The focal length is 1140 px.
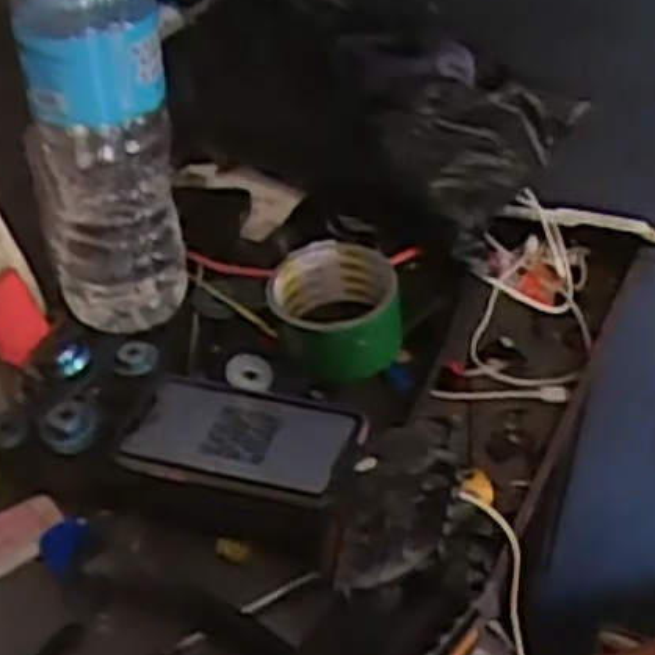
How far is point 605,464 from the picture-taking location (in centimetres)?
111.3

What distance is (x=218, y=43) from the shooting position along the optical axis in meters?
0.908

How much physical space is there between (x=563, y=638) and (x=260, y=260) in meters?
0.688

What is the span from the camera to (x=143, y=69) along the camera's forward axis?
70.2 cm

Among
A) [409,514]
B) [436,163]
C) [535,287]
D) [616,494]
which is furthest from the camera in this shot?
[616,494]

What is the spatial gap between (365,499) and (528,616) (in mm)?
782

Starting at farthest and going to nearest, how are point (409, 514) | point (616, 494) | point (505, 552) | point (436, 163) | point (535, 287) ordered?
point (616, 494)
point (535, 287)
point (436, 163)
point (505, 552)
point (409, 514)

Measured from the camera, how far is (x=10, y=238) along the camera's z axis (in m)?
0.767

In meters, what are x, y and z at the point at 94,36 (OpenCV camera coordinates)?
(-0.139, -0.173, 0.673)

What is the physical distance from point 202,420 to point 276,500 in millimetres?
79

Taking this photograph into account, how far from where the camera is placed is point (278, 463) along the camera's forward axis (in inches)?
27.40

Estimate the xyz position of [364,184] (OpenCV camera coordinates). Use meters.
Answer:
(0.026, -0.103, 0.816)

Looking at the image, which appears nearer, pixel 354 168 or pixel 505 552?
pixel 505 552

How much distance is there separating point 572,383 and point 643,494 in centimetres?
35.5

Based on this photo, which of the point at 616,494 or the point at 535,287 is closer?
the point at 535,287

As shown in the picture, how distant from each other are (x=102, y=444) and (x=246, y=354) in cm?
11.2

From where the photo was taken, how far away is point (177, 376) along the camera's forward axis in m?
0.764

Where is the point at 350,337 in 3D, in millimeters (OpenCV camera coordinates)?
(15, 6, 738)

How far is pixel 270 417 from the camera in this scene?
73.8cm

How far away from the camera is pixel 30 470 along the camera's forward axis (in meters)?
0.752

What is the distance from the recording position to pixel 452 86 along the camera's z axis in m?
0.845

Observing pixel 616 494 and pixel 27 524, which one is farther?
pixel 616 494

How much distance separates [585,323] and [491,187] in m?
0.146
